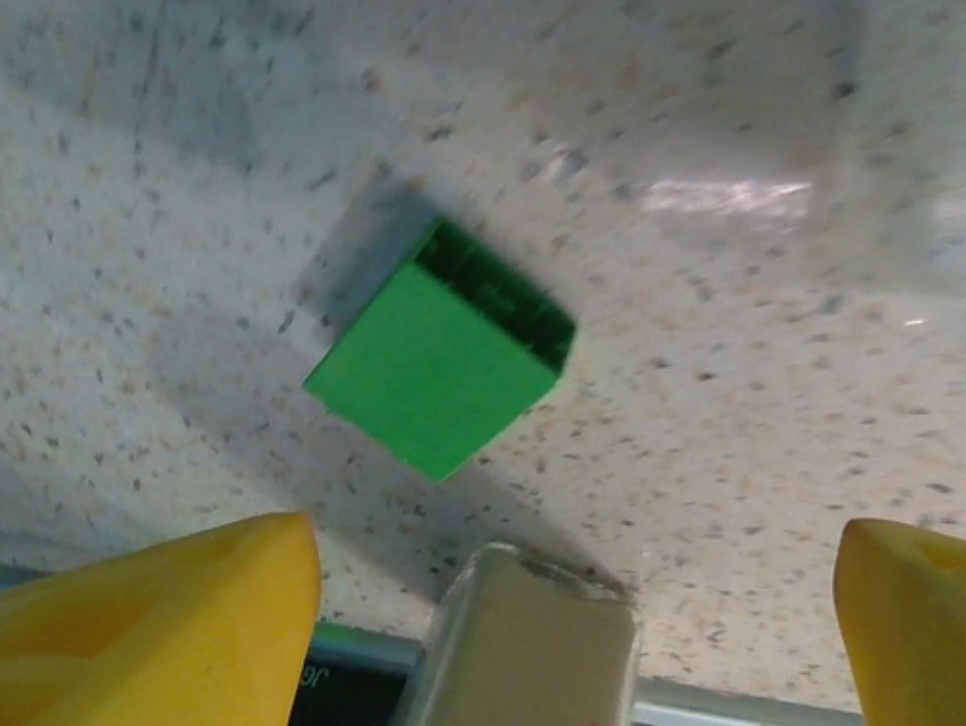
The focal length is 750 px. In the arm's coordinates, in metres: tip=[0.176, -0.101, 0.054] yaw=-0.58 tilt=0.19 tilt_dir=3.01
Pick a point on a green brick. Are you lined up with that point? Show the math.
Green brick: pixel (440, 367)
Where the gripper would land: (620, 341)
Offset right in the image ≈ -0.029 m
Offset up in the image ≈ 0.002 m
Image right, in the arm's axes = (cos(yaw), sin(yaw)) = (cos(-0.58), sin(-0.58)) = (0.836, -0.548)
Image up, in the arm's axes = (-sin(yaw), cos(yaw)) = (0.548, 0.836)
Move = offset right * image right + offset up * image up = -0.029 * (0.836, -0.548) + 0.002 * (0.548, 0.836) = (-0.023, 0.018) m
Target = tip + move = (0.176, -0.101) + (-0.023, 0.018) = (0.153, -0.083) m
Length of the move = sqrt((-0.023)^2 + 0.018^2) = 0.029 m
Lined up (within 0.02 m)? 0.029 >= 0.02, so no
